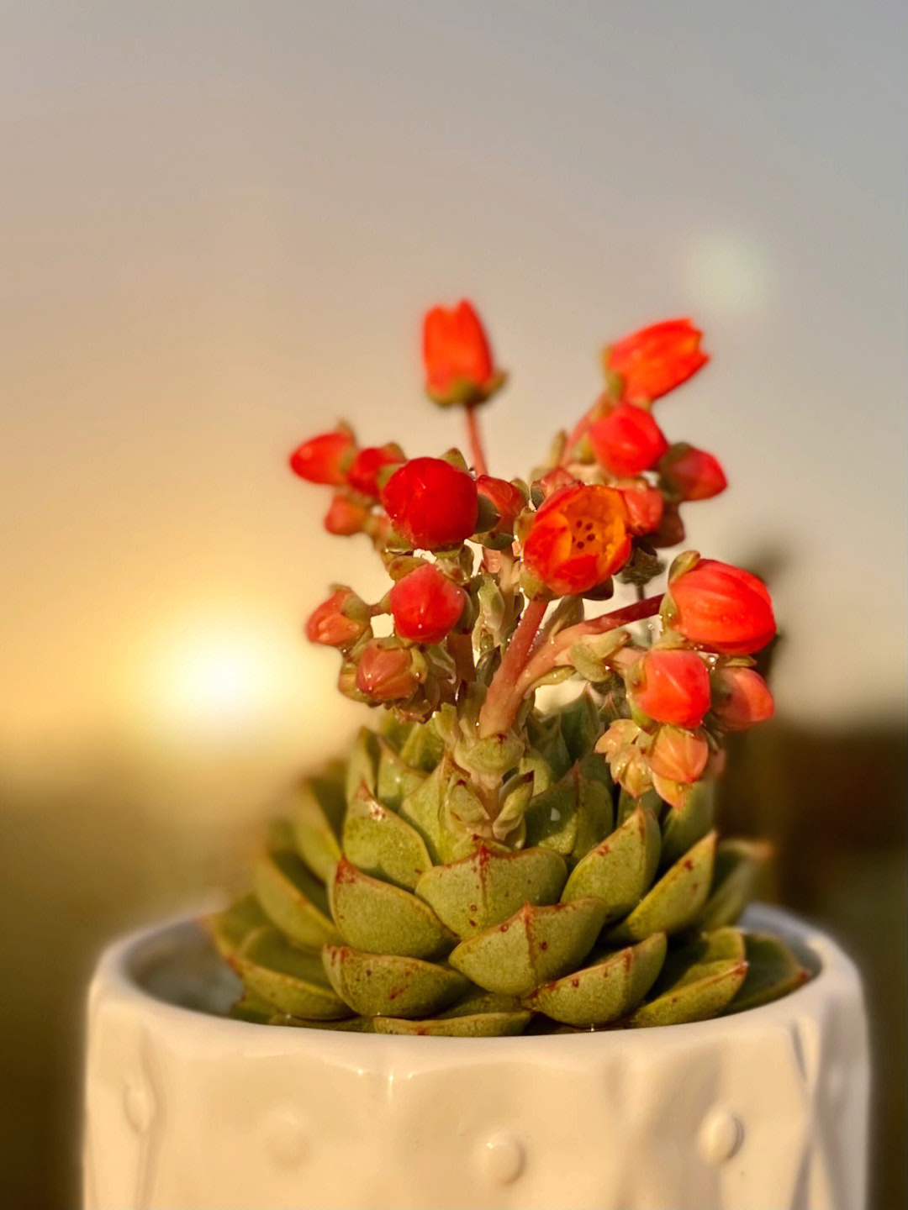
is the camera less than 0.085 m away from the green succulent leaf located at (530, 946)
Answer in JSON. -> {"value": false}
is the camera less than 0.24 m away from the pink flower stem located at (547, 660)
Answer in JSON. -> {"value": true}
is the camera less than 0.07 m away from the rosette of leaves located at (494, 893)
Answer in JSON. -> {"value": false}
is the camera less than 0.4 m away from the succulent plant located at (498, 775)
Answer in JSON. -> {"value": true}
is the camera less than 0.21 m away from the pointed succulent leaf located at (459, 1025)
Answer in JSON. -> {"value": true}
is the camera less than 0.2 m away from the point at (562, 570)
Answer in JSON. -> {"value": true}
